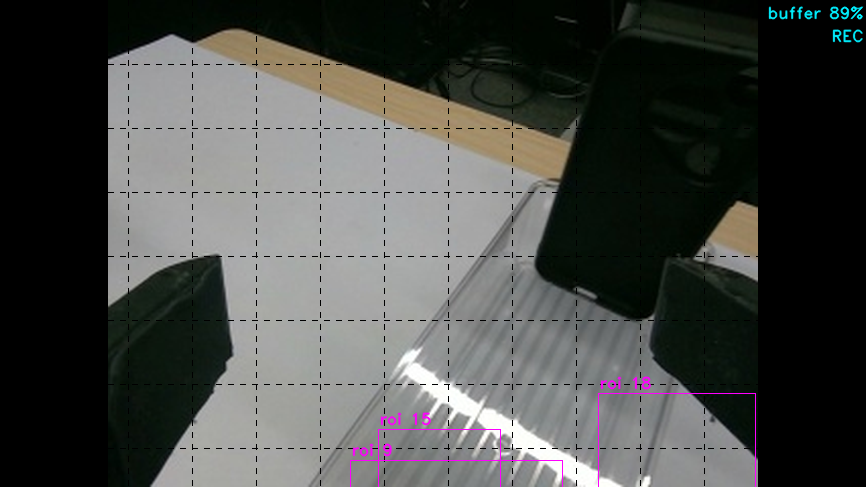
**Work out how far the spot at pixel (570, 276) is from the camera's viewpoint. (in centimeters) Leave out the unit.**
29.7

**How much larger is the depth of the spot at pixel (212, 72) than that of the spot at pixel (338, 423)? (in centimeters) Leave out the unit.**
26.0

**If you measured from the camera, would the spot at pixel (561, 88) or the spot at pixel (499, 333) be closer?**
spot at pixel (499, 333)

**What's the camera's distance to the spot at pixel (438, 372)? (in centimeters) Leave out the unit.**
26.3

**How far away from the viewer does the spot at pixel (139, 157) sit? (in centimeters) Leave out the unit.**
38.8

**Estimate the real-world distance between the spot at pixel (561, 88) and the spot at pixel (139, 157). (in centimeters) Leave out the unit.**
168.4

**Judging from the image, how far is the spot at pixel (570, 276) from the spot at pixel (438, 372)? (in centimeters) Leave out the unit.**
10.8

